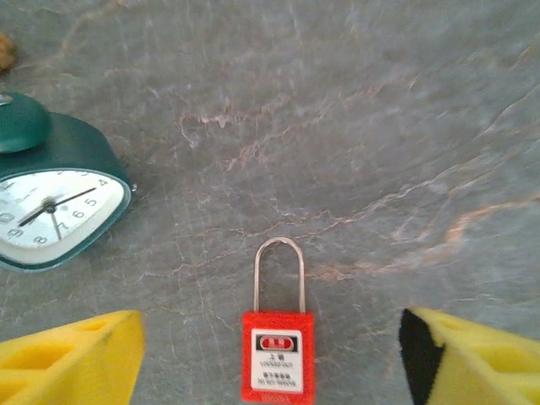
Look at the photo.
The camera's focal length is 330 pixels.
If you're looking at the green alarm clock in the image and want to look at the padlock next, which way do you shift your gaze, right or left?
Right.
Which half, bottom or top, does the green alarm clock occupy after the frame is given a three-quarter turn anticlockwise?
Top.
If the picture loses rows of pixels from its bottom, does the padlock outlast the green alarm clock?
No.
